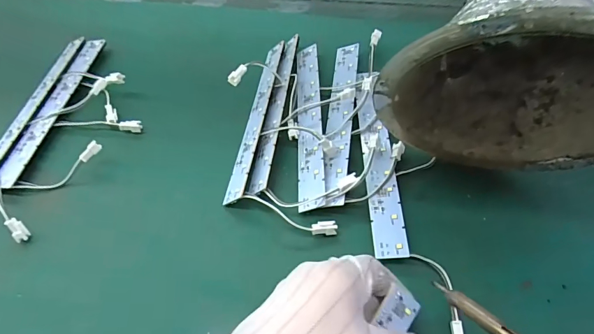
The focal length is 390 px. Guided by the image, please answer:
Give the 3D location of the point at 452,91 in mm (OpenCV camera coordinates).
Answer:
(126, -61, 317)

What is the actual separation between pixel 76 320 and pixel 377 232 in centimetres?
22.3

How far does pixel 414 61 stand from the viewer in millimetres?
231

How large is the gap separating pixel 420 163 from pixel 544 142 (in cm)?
9.3

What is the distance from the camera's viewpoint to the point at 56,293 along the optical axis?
0.286 metres

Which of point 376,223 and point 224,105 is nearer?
point 376,223

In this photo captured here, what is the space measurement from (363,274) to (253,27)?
13.52 inches

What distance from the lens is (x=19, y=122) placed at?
368mm

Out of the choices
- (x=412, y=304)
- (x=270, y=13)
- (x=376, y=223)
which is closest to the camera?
(x=412, y=304)

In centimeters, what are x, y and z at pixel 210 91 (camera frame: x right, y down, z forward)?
(-8.8, -7.6, 39.6)

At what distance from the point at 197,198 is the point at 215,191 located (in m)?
0.017

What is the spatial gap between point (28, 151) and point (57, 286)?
0.441ft

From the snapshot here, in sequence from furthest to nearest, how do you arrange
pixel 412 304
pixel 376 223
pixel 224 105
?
1. pixel 224 105
2. pixel 376 223
3. pixel 412 304

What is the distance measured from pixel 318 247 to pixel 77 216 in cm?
20.2

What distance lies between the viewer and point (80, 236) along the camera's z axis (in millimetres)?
314

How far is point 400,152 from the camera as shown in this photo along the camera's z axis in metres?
0.333

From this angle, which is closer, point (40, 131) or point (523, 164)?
point (523, 164)

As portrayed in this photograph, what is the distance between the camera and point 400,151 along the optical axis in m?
0.333

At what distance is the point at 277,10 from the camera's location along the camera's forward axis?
0.485 m

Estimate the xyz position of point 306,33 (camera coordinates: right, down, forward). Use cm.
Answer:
(1.1, -15.4, 45.1)

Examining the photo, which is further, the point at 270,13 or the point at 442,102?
the point at 270,13

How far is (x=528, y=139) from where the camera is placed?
1.011 feet

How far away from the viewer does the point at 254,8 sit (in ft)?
1.609
